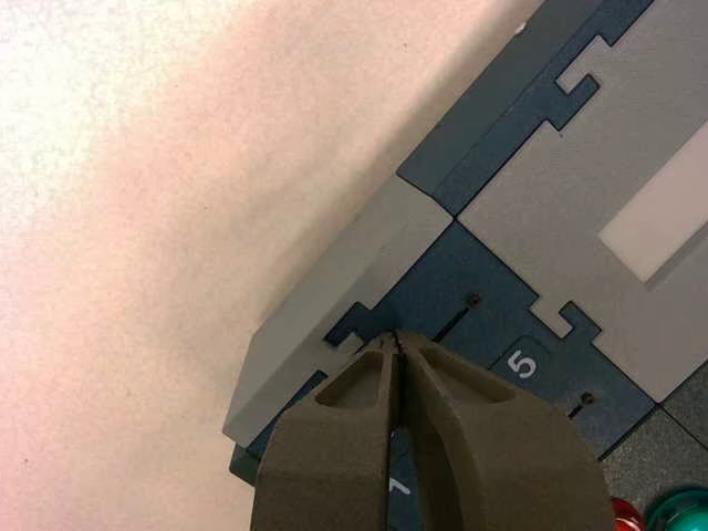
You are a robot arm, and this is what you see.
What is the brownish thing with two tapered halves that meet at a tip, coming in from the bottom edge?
Gripper
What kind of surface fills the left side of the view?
A plain, pale surface
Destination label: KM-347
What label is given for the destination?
KM-347
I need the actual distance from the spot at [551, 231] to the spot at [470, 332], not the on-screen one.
roughly 3.9 cm
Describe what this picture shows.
A closed brownish gripper is held over the corner of a grey and dark blue board made of interlocking pieces, with round red and green parts at the lower right.
